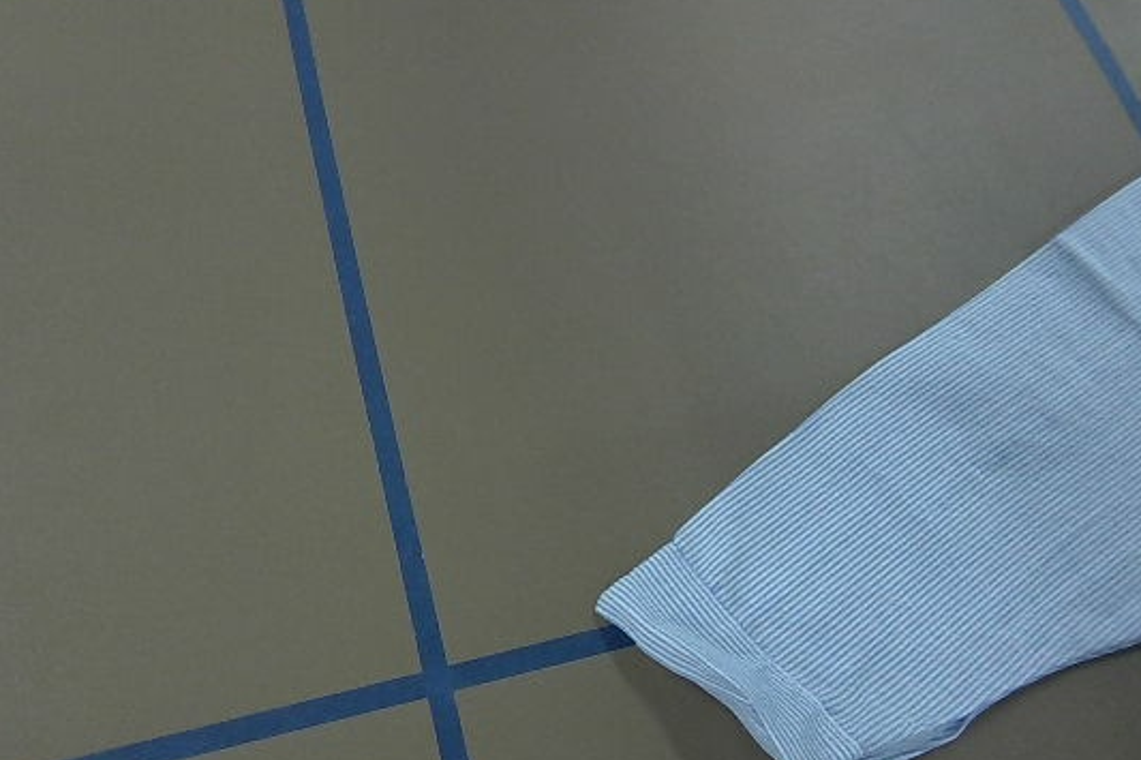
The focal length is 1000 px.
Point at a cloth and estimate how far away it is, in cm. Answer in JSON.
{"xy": [987, 521], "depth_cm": 41.7}
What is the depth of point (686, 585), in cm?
39.9
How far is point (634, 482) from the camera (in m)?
0.418
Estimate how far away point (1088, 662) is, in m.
0.396
